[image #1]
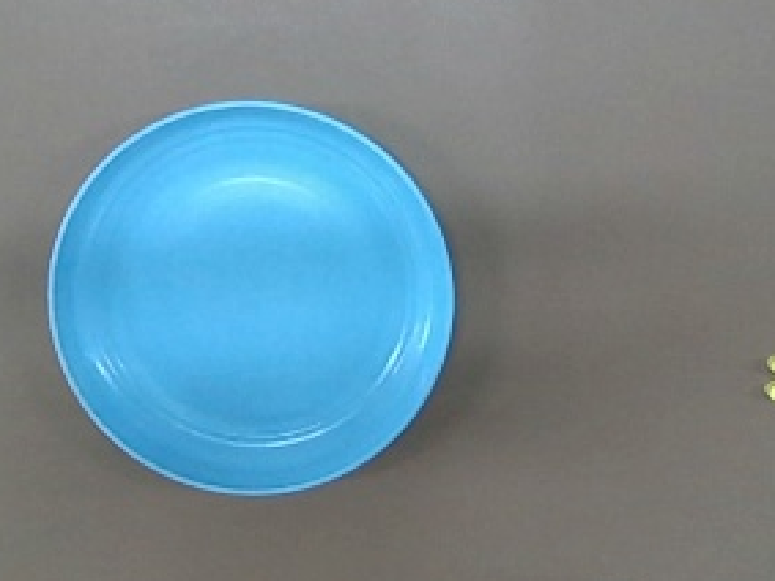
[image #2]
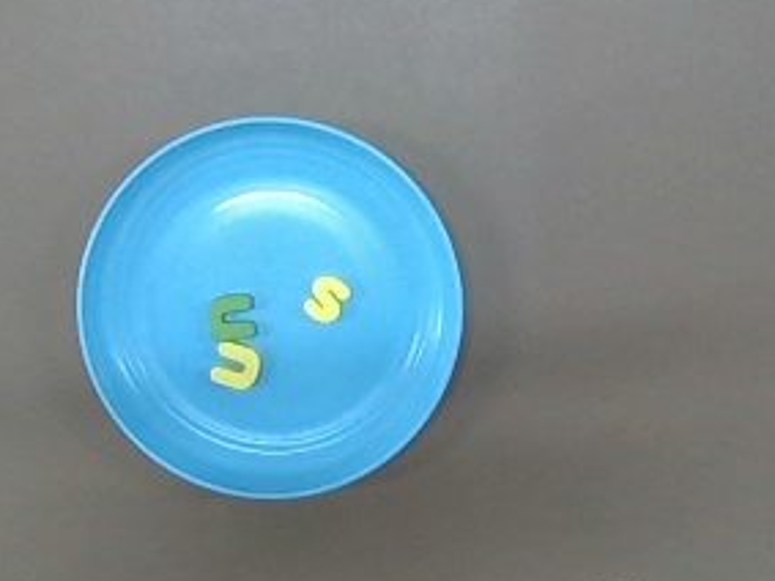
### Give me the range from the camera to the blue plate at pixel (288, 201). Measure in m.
0.559 m

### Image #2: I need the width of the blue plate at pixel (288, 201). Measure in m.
0.200 m

